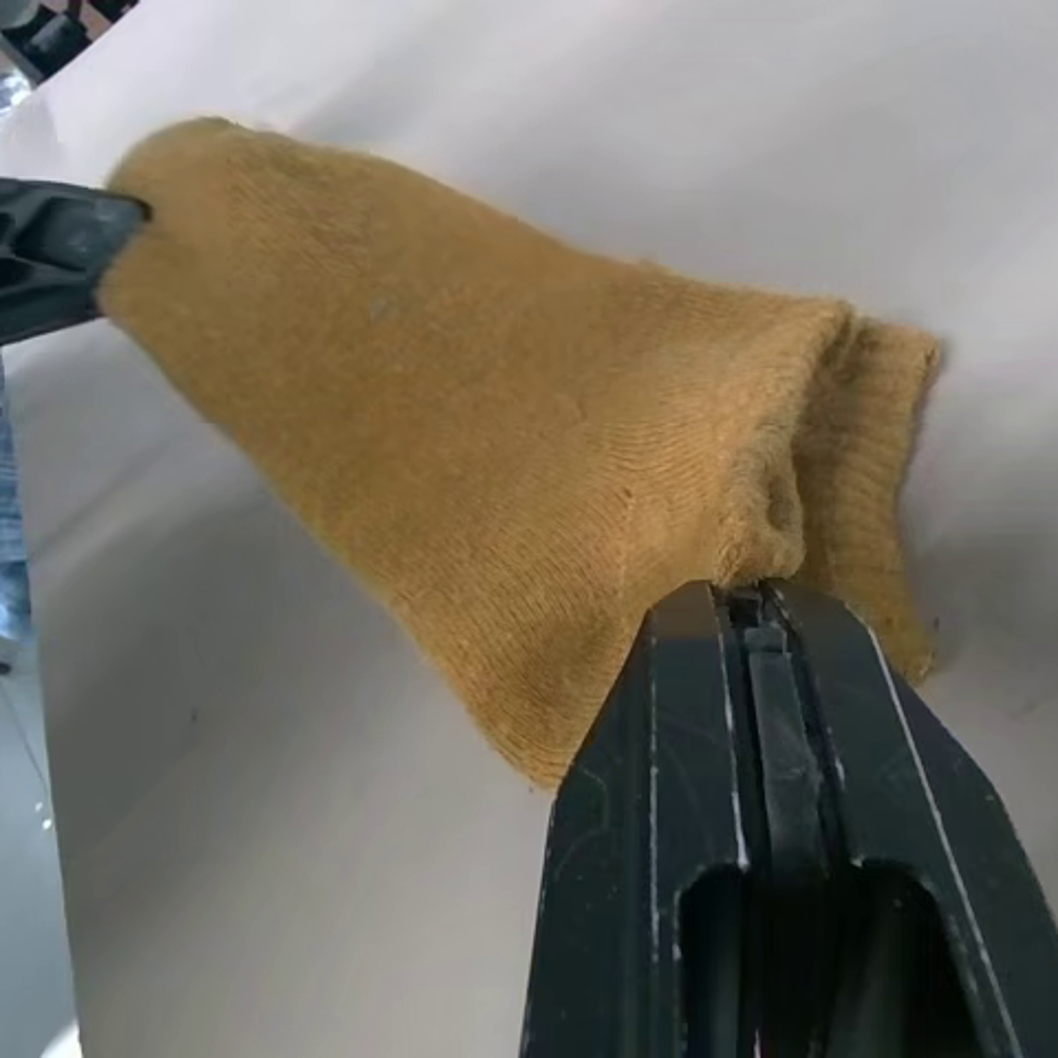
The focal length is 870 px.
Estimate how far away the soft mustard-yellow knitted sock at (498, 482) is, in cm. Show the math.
Actual size ≈ 12.6 cm
Endpoints: (173, 382), (914, 611)
Size in pixels = √((914 - 173)² + (611 - 382)²) = 776 px
Depth = focal length × actual size / size in pixels = 870 × 12.6 / 776 = 14.1 cm
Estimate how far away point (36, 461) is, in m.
0.312
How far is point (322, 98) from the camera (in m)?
0.344
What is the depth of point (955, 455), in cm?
14.8
